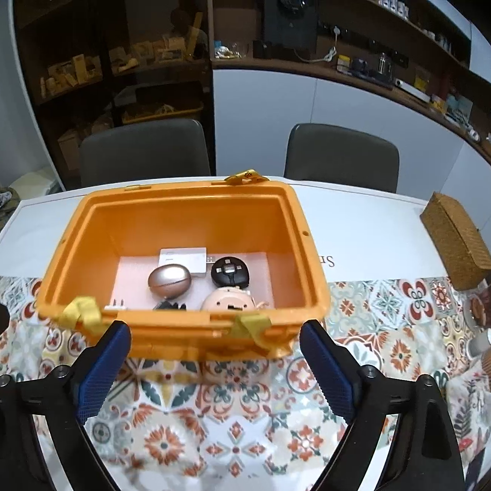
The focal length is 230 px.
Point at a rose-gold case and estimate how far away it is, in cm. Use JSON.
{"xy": [169, 282], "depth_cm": 31.9}
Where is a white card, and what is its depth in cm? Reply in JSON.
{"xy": [183, 259], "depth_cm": 36.1}
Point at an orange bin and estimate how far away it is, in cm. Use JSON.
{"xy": [287, 234], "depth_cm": 26.0}
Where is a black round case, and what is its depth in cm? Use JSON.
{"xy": [230, 273], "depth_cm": 33.4}
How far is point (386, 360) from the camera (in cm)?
26.9
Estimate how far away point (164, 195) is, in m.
0.295
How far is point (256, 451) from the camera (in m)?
0.217
